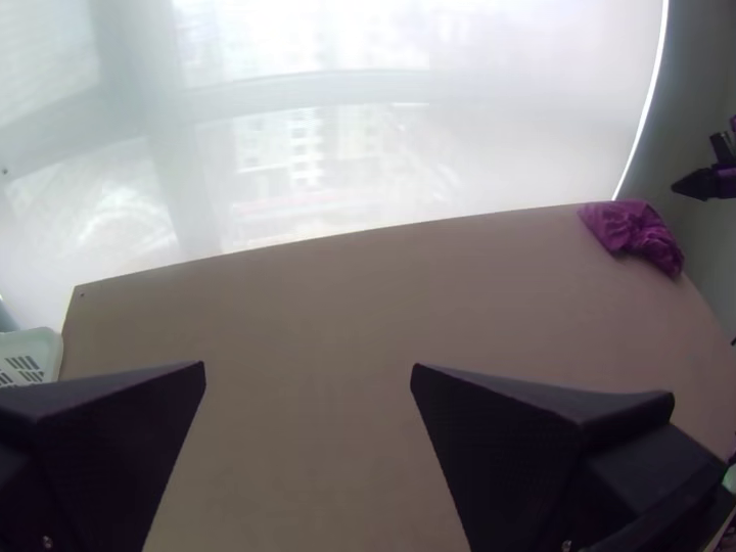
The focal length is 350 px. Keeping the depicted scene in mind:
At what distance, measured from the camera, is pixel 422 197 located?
0.799m

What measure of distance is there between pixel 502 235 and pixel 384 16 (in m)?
0.434

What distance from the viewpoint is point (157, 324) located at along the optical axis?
400mm

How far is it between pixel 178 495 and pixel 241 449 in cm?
8.4

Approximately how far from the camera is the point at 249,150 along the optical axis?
59.1 centimetres

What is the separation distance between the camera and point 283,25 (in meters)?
0.457

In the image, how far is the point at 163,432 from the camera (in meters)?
0.070

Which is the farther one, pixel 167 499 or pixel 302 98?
pixel 302 98

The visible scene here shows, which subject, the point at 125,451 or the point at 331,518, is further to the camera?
the point at 331,518

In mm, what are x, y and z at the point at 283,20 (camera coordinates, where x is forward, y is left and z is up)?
(452, 116, 417)

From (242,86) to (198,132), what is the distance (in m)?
0.113

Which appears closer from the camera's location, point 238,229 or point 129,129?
point 129,129

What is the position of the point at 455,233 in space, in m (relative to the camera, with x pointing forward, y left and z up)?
(0.578, -0.148, 0.070)

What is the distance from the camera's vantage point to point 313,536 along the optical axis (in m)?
0.255

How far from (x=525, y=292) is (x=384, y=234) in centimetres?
23.9

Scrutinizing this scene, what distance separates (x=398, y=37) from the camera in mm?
534

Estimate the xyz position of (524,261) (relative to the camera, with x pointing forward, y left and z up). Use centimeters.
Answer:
(54.4, -26.2, 2.5)

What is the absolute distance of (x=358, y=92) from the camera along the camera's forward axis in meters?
0.588

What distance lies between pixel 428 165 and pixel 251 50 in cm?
43.6

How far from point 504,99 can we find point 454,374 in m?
0.789

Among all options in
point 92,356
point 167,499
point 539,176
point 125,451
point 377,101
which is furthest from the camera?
point 539,176

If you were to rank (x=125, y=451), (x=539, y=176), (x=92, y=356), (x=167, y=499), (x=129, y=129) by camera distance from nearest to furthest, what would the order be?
(x=125, y=451) < (x=167, y=499) < (x=92, y=356) < (x=129, y=129) < (x=539, y=176)

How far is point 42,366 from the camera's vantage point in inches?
14.39
